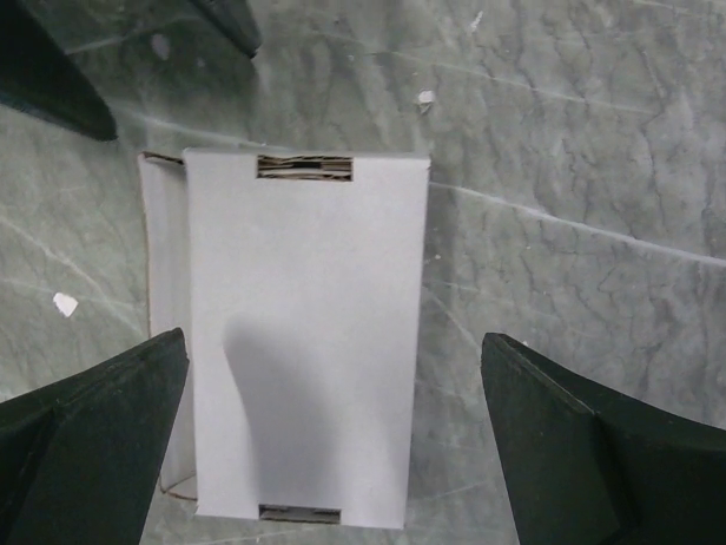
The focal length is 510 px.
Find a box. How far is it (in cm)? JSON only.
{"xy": [303, 329], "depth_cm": 17.0}
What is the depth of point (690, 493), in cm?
5.8
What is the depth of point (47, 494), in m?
0.082
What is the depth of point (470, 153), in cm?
18.0
